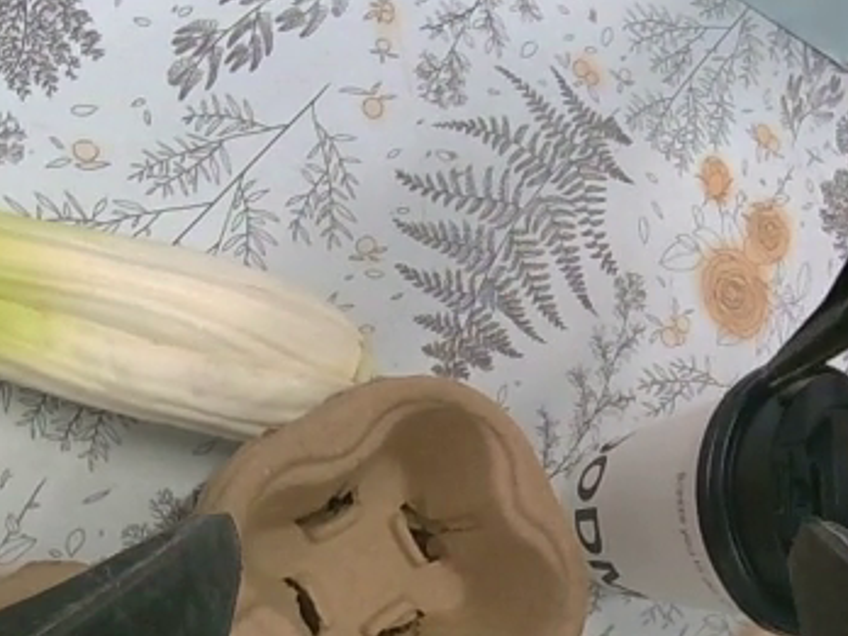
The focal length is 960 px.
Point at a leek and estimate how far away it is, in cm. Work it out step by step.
Location: (123, 325)
Endpoints: (35, 385), (72, 229)
Size in the image = √((72 − 35)² + (385 − 229)²) = 160 px
Actual size ≈ 4.7 cm
Depth = focal length × actual size ÷ size in the image = 960 × 4.7 ÷ 160 = 28.2 cm
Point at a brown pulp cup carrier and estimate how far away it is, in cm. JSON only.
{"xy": [410, 610], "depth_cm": 31.0}
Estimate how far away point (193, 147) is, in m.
0.331
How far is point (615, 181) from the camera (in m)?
0.424
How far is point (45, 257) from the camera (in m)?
0.266
